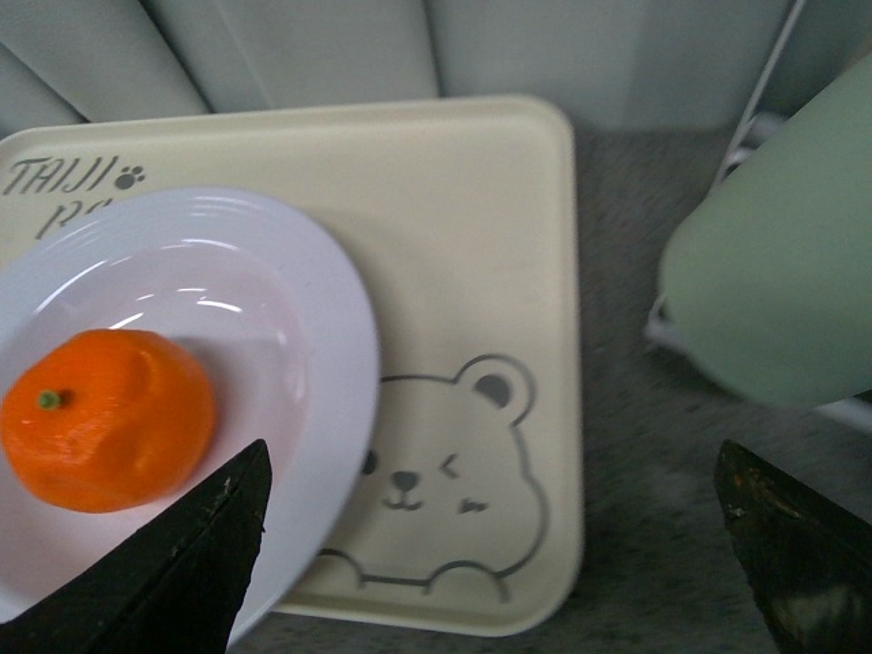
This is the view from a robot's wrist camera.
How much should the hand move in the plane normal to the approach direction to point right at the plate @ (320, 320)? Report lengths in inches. Shift 2.3 in left and 1.7 in down.
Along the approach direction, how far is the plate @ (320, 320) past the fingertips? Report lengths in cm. The plate @ (320, 320): 12.9 cm.
